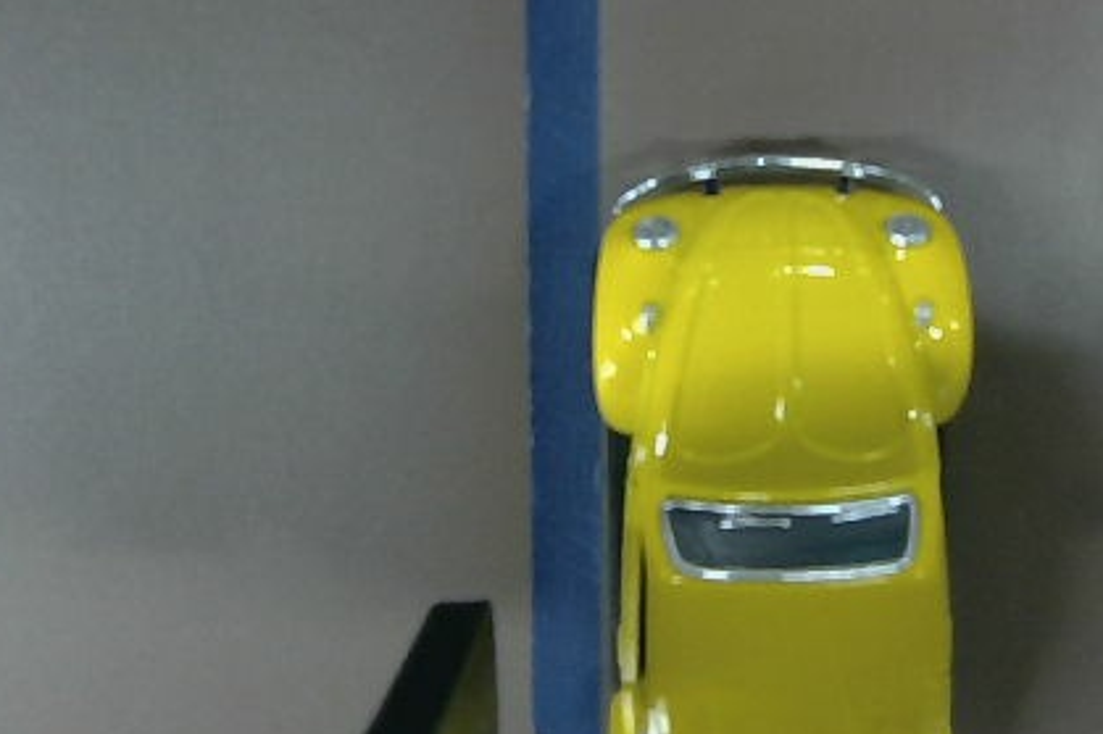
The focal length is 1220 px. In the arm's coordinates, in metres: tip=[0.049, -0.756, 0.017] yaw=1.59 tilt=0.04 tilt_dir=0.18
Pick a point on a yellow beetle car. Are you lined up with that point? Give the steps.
Yellow beetle car: pixel (785, 343)
Where the gripper would land: (825, 641)
Error right in the image ≈ -0.005 m
Error up in the image ≈ 0.043 m
Image right, in the arm's axes = (cos(yaw), sin(yaw)) = (cos(1.59), sin(1.59)) = (-0.019, 1.000)
Image up, in the arm's axes = (-sin(yaw), cos(yaw)) = (-1.000, -0.019)
Move = error right * image right + error up * image up = -0.005 * (-0.019, 1.000) + 0.043 * (-1.000, -0.019) = (-0.043, -0.006) m
New position = tip + move = (0.049, -0.756) + (-0.043, -0.006) = (0.006, -0.762) m
Distance to move = sqrt((-0.043)^2 + (-0.006)^2) = 0.043 m
Lined up (within 0.02 m)? 0.043 >= 0.02, so no
